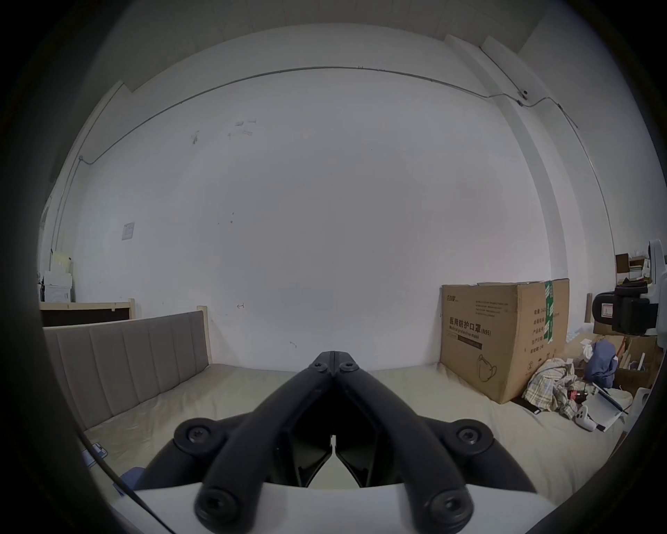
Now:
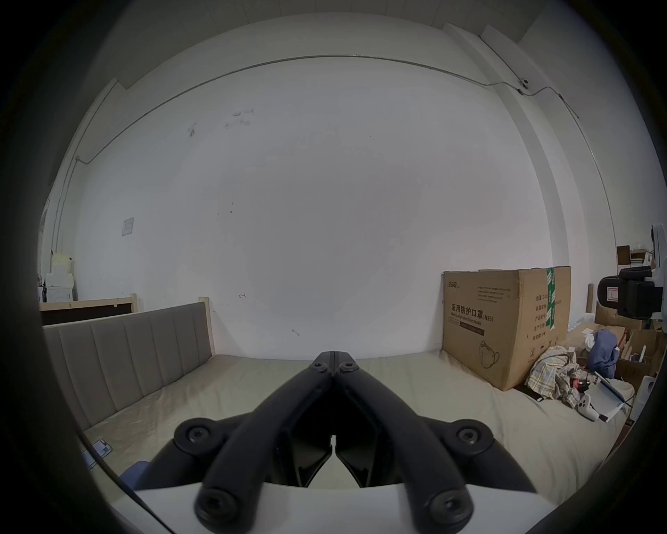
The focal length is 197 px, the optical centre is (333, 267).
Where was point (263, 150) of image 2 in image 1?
[264, 160]
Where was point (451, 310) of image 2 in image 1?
[449, 323]
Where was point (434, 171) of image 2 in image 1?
[433, 185]
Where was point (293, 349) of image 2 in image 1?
[291, 360]
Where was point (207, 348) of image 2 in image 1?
[204, 357]
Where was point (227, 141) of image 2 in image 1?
[229, 150]
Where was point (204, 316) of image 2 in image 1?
[202, 325]
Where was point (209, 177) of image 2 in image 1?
[211, 185]
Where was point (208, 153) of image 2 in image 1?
[211, 161]
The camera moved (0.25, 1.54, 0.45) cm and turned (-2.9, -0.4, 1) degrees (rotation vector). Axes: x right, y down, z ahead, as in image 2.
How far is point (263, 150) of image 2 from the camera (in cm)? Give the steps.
Match in image 1: (264, 160)
Lens distortion: too large to triangulate
Estimated depth: about 116.5 cm
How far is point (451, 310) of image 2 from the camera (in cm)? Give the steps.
Match in image 1: (449, 323)
Lens distortion: too large to triangulate
Estimated depth: about 101.3 cm
